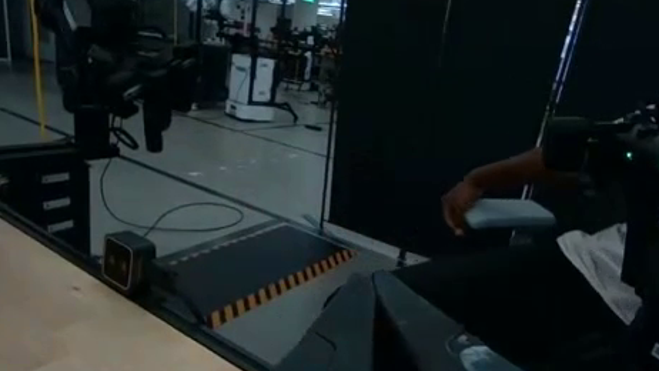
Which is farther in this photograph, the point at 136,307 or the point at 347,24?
the point at 347,24

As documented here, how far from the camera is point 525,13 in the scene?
1.26 m

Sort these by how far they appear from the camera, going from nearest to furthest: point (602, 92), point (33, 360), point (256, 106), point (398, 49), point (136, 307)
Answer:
point (33, 360) < point (136, 307) < point (602, 92) < point (398, 49) < point (256, 106)

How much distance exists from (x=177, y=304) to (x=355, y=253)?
1603 mm

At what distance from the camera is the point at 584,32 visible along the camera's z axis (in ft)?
3.99

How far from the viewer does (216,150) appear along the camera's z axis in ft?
10.14

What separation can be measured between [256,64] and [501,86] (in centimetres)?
293.2

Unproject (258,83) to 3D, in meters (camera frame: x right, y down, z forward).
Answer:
(-0.601, -0.858, 3.975)

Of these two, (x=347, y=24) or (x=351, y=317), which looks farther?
(x=347, y=24)

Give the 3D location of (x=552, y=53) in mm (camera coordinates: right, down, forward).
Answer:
(597, -351, 1250)

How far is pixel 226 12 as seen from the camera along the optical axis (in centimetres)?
385.3

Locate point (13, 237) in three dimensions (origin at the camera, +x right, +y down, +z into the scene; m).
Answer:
(-0.342, 0.057, 0.492)

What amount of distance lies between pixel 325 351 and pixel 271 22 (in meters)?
4.21

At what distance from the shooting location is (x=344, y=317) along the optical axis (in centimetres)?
7.8

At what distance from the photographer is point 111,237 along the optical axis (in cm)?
42.4

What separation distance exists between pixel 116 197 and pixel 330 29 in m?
2.60

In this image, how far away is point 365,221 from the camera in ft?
5.16

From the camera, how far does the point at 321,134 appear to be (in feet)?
13.34

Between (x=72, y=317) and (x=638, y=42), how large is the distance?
53.29 inches

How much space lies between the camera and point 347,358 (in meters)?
0.06

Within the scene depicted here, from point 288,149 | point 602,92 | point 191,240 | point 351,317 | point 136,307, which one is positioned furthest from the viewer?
point 288,149

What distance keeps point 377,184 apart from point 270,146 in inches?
79.13

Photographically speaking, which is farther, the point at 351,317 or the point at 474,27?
the point at 474,27
